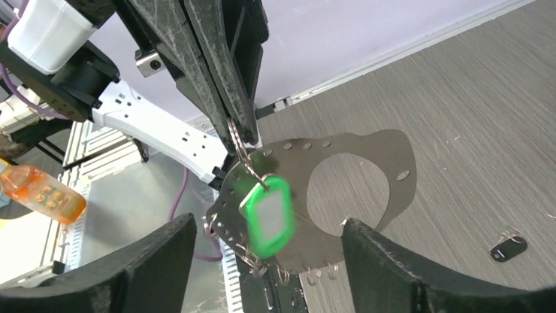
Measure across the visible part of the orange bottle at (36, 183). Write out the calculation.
True size: about 7.9 cm
Edge pixels: (25, 205), (43, 171)
Apparent size = sqrt((43 - 25)^2 + (205 - 171)^2) = 38 px
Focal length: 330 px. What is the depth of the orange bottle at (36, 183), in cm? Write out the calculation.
Distance from the camera = focal length * true size / apparent size = 330 * 7.9 / 38 = 68.6 cm
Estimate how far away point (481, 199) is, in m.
0.49
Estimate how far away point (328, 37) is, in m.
0.73
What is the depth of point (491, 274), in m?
0.44
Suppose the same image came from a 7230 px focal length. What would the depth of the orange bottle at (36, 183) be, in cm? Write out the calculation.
Distance from the camera = focal length * true size / apparent size = 7230 * 7.9 / 38 = 1503.1 cm
